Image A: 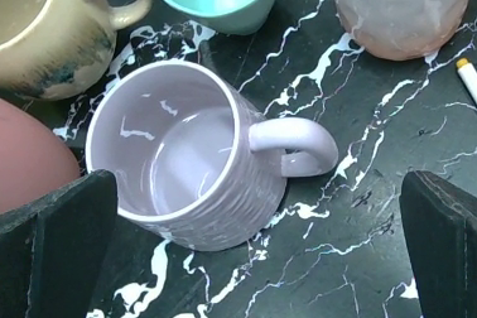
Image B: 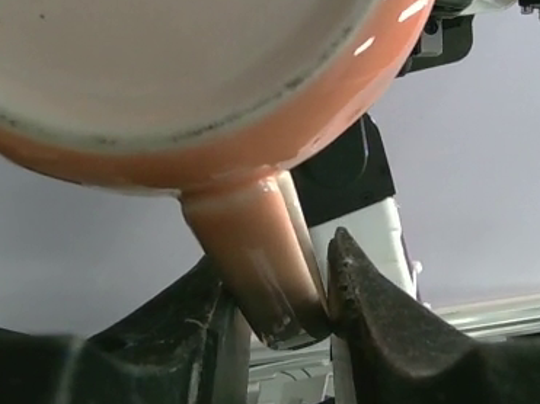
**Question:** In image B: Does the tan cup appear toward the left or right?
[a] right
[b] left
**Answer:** [b] left

